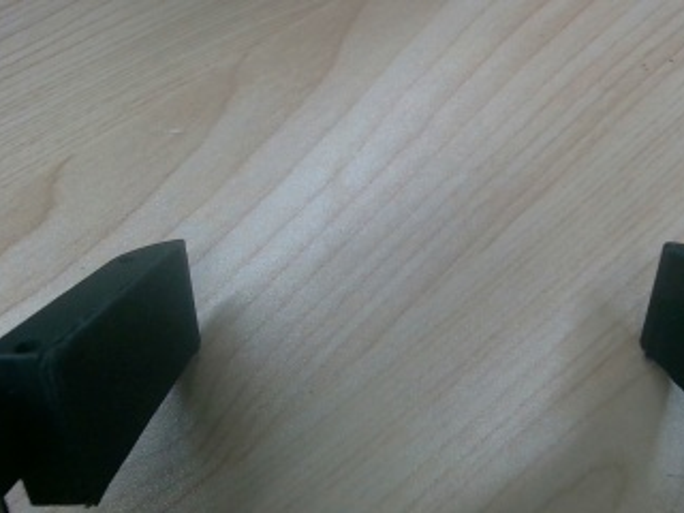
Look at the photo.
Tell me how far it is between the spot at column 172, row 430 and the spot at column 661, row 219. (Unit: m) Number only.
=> 0.123
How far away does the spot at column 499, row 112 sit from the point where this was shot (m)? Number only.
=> 0.125
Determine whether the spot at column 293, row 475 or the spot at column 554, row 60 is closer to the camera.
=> spot at column 293, row 475
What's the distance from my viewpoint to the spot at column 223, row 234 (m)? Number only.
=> 0.116
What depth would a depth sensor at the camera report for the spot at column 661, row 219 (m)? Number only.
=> 0.108
